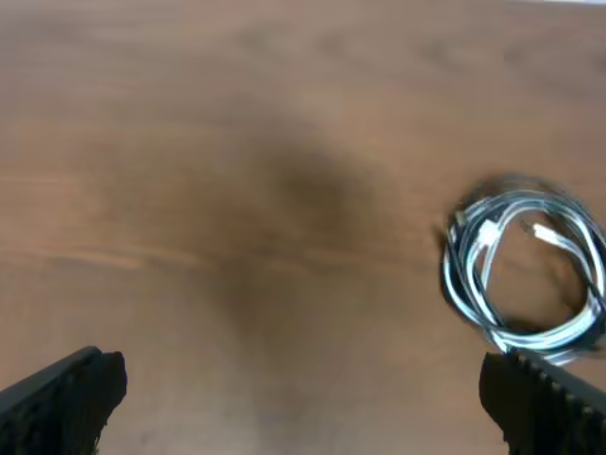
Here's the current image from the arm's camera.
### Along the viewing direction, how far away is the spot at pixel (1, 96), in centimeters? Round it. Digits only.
39

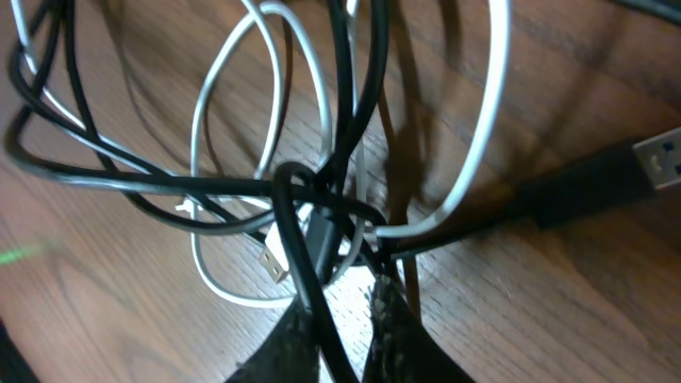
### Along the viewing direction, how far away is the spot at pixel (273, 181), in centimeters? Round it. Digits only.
8

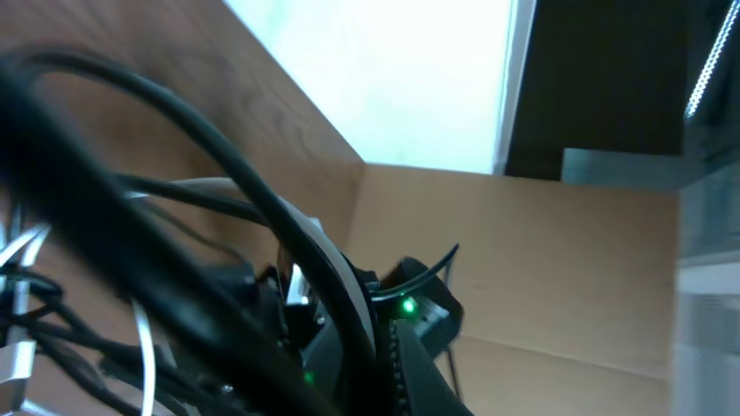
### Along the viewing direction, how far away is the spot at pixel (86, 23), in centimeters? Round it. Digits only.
33

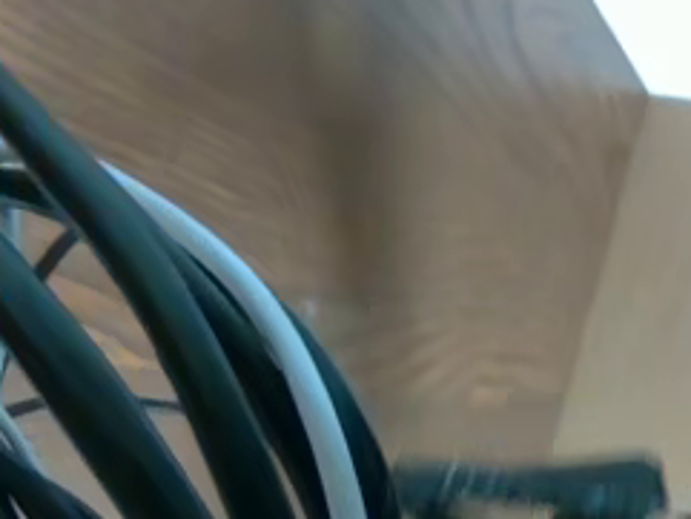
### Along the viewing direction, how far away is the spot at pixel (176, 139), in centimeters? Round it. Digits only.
41

